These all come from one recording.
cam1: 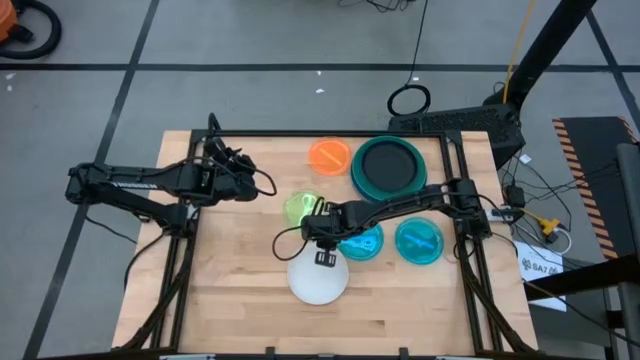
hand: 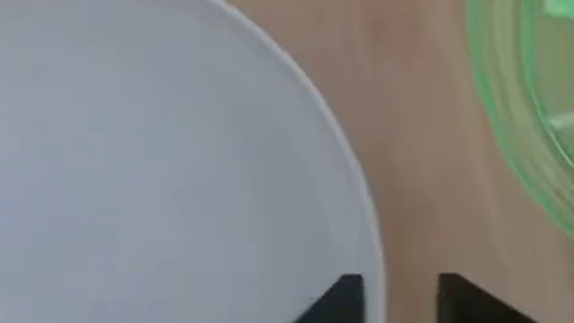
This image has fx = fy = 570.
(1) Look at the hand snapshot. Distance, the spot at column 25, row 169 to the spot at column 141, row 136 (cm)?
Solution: 3.4 centimetres
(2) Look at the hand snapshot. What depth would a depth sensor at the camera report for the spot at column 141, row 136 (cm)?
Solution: 16.2 centimetres
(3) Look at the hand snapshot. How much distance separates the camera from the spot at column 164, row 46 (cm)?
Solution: 15.9 centimetres
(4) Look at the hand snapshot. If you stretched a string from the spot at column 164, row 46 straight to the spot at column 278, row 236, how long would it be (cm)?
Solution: 6.0 centimetres
